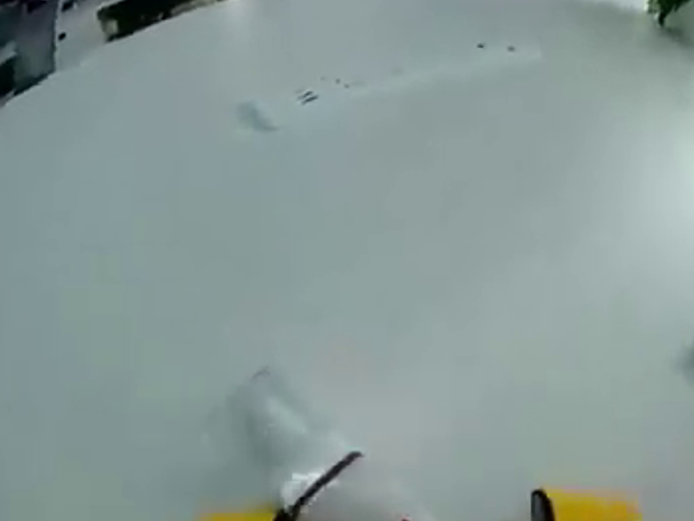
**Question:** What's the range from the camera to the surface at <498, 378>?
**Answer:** It's roughly 140 mm from the lens.

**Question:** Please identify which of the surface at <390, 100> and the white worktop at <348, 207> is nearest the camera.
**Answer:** The white worktop at <348, 207> is in front.

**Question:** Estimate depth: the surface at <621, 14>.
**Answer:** Approximately 585 mm.

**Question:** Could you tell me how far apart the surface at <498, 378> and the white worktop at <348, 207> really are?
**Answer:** Best guess: 112 mm.

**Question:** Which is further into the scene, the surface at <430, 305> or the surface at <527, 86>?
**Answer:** Probably the surface at <527, 86>.

